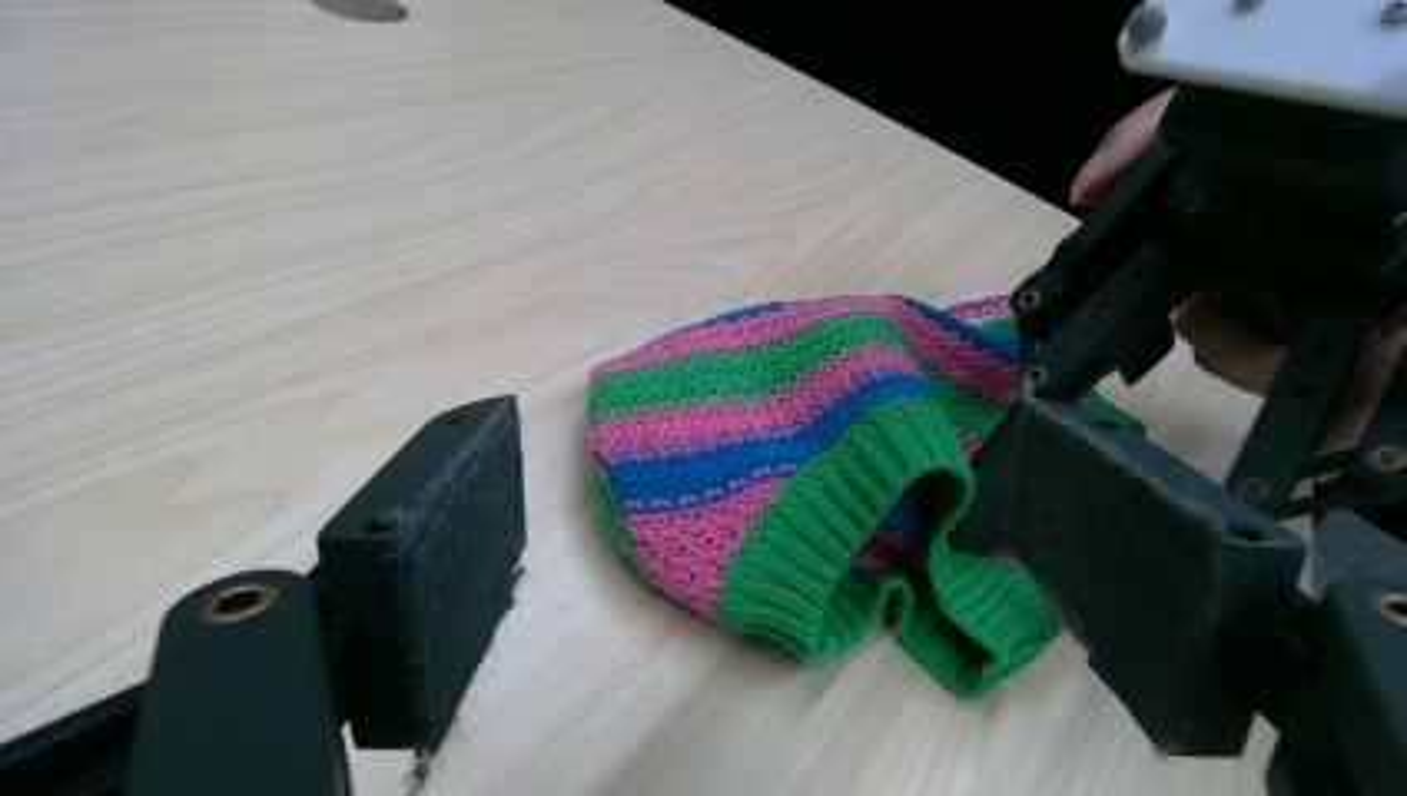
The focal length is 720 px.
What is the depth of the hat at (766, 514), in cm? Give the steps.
Real span: about 8.5 cm
Opposite edges: (615, 537), (970, 485)
Span in pixels = sqrt((970 - 615)^2 + (537 - 485)^2) = 359 px
Distance = focal length * real span / span in pixels = 720 * 8.5 / 359 = 17.0 cm
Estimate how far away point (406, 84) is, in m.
0.341
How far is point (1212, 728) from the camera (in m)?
0.069
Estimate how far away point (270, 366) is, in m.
0.197
